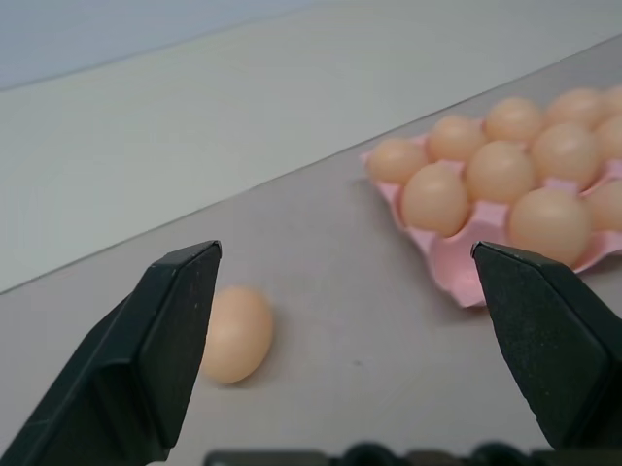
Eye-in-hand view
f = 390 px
farther target (pixel (x=464, y=227), the egg @ (x=237, y=334)) = pixel (x=464, y=227)
pixel (x=372, y=238) distance to camera (millimetres) = 245
pixel (x=198, y=340) depth estimate (millimetres) = 83
pixel (x=587, y=185) vs pixel (x=592, y=436) nearer = pixel (x=592, y=436)
farthest of pixel (x=246, y=289) and pixel (x=381, y=174) = pixel (x=381, y=174)
3D distance between the egg @ (x=237, y=334) and pixel (x=592, y=436) (millimetres) = 138
